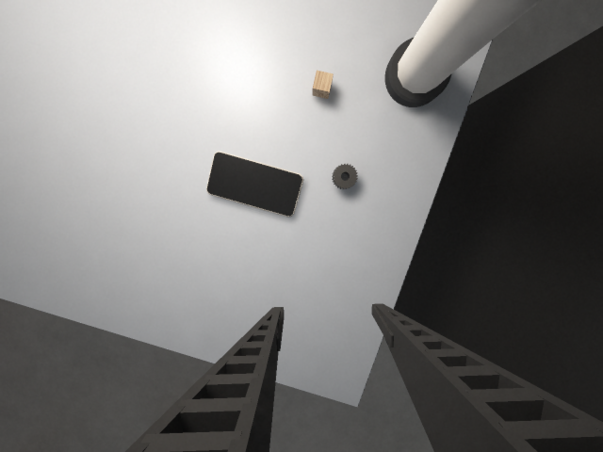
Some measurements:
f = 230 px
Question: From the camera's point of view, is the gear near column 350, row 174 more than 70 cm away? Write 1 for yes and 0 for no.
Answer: 0

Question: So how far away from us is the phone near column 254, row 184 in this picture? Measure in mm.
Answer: It's about 374 mm away.

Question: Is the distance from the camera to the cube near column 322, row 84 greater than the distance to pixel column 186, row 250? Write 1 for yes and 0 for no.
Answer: 0

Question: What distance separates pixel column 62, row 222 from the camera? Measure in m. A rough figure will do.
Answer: About 0.41 m.

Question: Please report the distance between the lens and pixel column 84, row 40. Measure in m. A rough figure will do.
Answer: Roughly 0.37 m from the viewpoint.

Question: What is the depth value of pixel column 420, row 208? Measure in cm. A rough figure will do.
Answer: It's 37 cm away.

